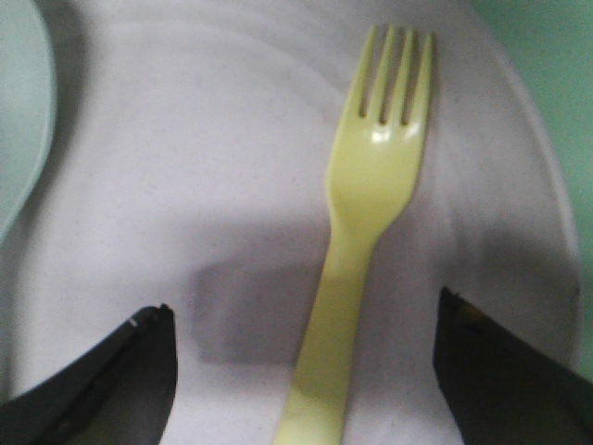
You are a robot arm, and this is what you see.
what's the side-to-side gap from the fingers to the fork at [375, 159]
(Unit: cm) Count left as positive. -2.0
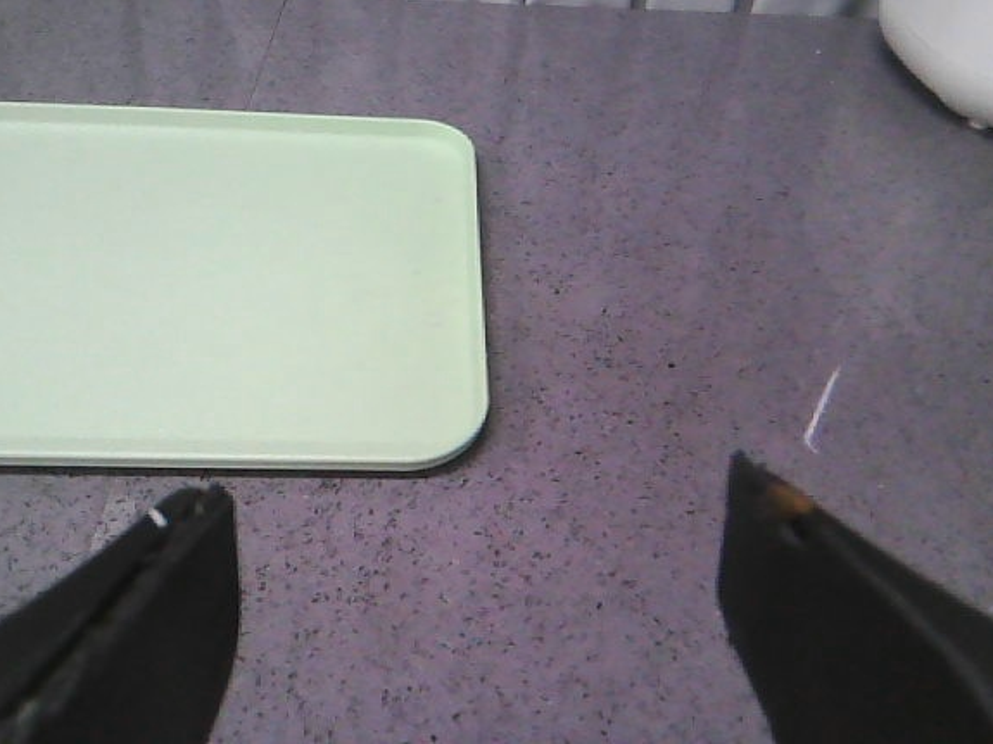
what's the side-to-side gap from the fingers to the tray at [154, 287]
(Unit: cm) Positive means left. 15.1
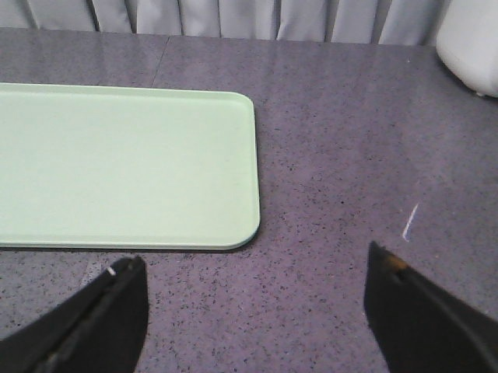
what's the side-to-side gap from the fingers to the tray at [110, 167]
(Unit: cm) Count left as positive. 15.1
